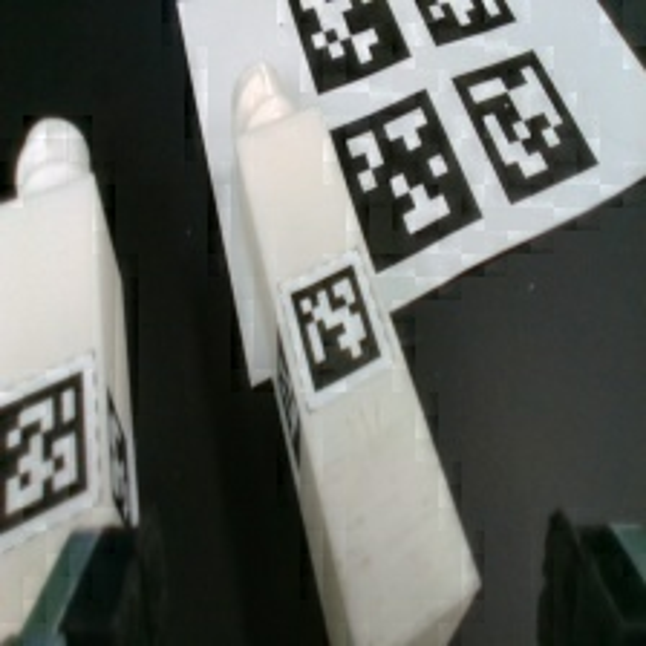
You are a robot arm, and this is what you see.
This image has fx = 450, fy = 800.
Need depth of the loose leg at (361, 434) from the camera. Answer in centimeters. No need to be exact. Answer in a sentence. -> The z-distance from the camera to the loose leg at (361, 434) is 12 cm.
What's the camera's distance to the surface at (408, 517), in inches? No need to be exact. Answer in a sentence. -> Measured from the camera, the surface at (408, 517) is 4 in away.
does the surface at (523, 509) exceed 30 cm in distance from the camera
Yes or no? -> no
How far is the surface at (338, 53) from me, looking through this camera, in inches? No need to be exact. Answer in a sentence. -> Seen from the camera, the surface at (338, 53) lies at a depth of 9 in.
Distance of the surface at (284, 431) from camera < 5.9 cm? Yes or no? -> no
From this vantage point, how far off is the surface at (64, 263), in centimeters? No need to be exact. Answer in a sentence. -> Looking through the camera, the surface at (64, 263) is about 13 cm away.
